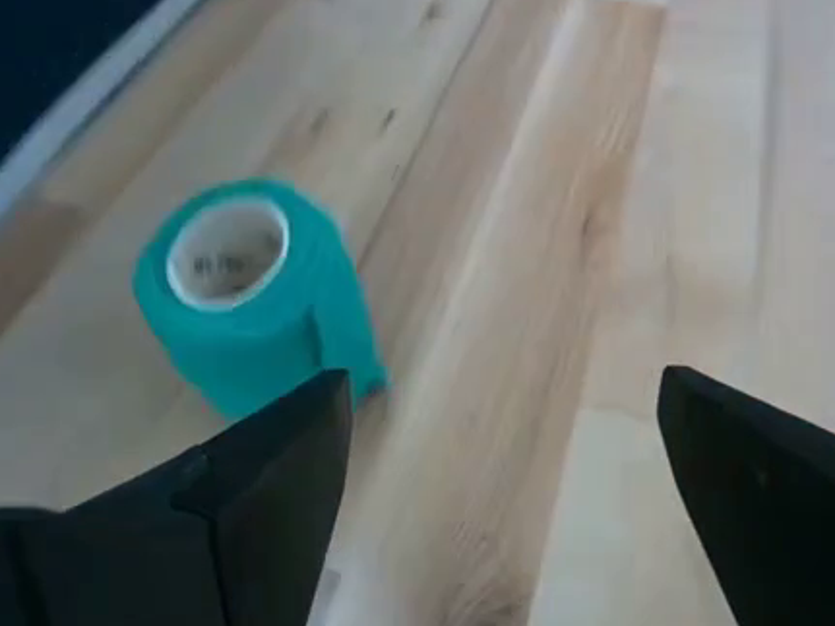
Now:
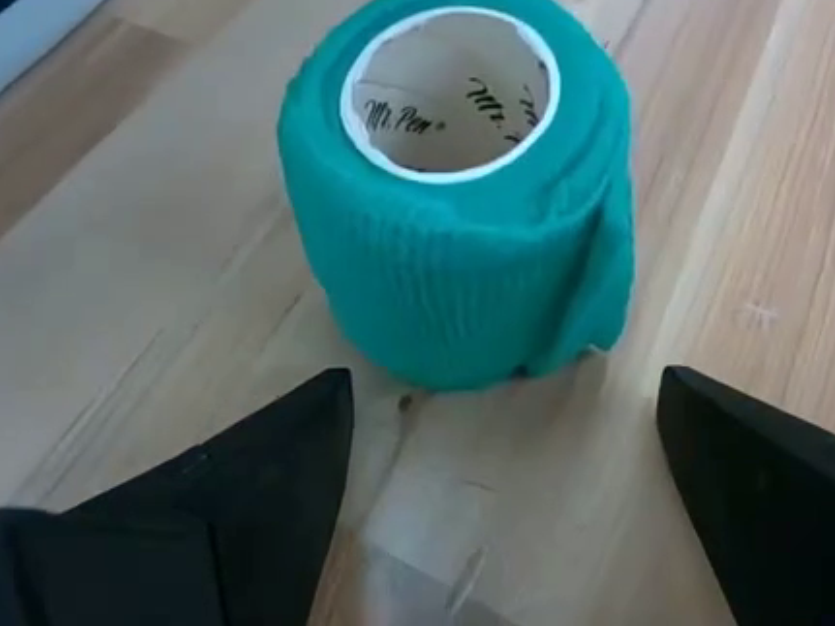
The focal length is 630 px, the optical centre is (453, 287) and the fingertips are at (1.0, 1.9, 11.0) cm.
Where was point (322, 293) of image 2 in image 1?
[195, 386]
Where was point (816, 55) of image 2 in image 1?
[542, 157]
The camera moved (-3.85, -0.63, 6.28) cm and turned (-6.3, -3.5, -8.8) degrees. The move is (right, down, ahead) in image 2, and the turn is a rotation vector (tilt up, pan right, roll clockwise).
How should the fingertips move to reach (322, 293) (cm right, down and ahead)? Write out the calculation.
Same point in image 1: (195, 386)
Lens distortion: small
Corrected for the turn = (195, 386) rotated by (6.3, 3.5, 8.8) degrees = (234, 278)
Disparity in x = 234 - 322 = -88 px
Pixels from centre = 234 - 453 = -219 px
Depth = (focal length * move right - pixels from centre * move ahead) / disparity = (630 * (-3.85) - (-219) * 6.28) / (-88) = (-2425.5 - (-1375.32)) / (-88) = -1050.18 / (-88) = 11.9 cm
Right of the camera = (x - centre x) * depth / focal length = (322 - 453) * 11.9 / 630 = -2.5 cm
Down from the camera = (y - centre y) * depth / focal length = (293 - 287) * 11.9 / 630 = 0.1 cm
From the fingertips = (right, down, depth) - fingertips = (-2.5, 0.1, 11.9) - (1.0, 1.9, 11.0) = (-3.5, -1.8, 0.9) cm
Between the fingers? maybe
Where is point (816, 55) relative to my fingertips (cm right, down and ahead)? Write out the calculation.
Same point in image 1: (542, 157)
Lens distortion: small
Corrected for the turn = (542, 157) rotated by (6.3, 3.5, 8.8) degrees = (610, 100)
Disparity in x = 610 - 816 = -206 px
Pixels from centre = 610 - 453 = 157 px
Depth = (focal length * move right - pixels from centre * move ahead) / disparity = (630 * (-3.85) - 157 * 6.28) / (-206) = (-2425.5 - 985.96) / (-206) = -3411.46 / (-206) = 16.6 cm
Right of the camera: about 9.7 cm
Down from the camera: about -6.2 cm
From the fingertips = (right, down, depth) - fingertips = (9.7, -6.2, 16.6) - (1.0, 1.9, 11.0) = (8.7, -8.1, 5.6) cm
Between the fingers? no
